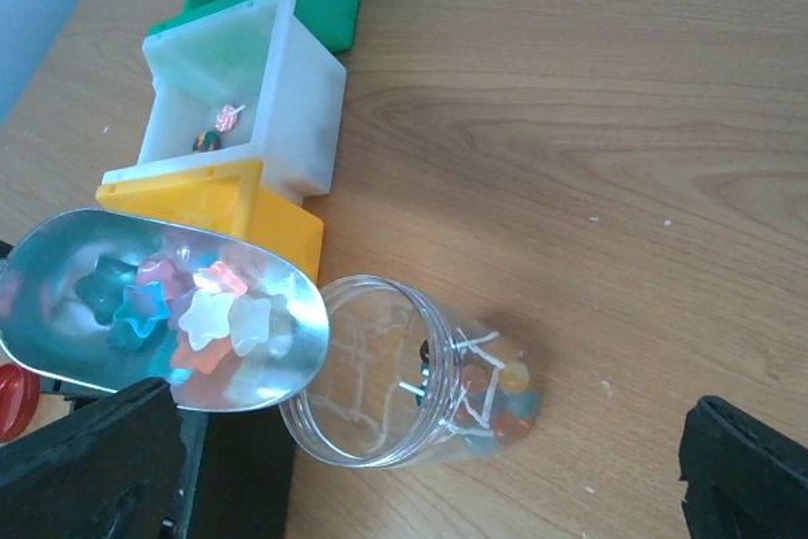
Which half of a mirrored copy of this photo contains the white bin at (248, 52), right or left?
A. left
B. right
B. right
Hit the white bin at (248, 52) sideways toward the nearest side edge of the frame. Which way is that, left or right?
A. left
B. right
A. left
